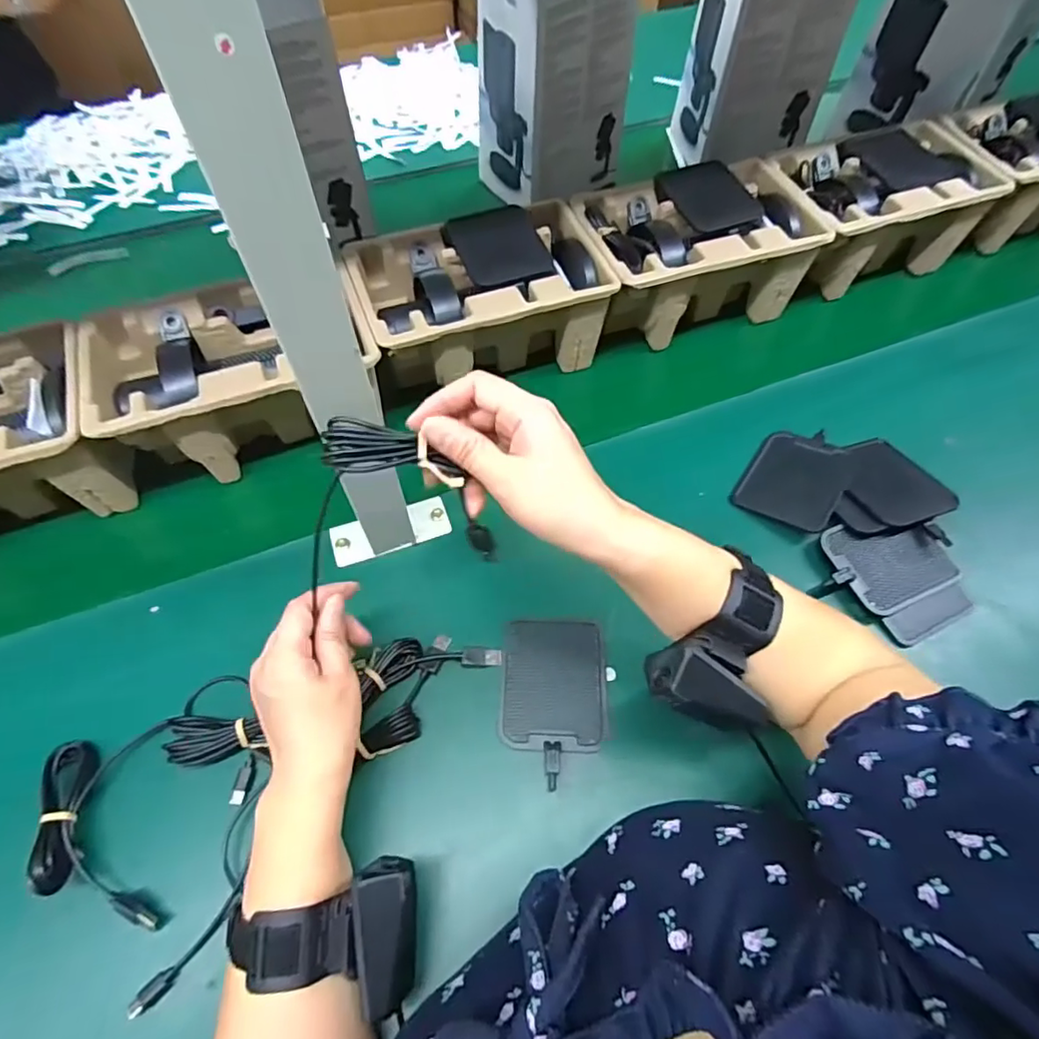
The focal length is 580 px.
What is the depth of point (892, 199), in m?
0.617
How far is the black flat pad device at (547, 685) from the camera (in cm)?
44.0
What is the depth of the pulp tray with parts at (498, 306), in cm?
58.1
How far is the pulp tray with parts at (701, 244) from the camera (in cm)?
62.1
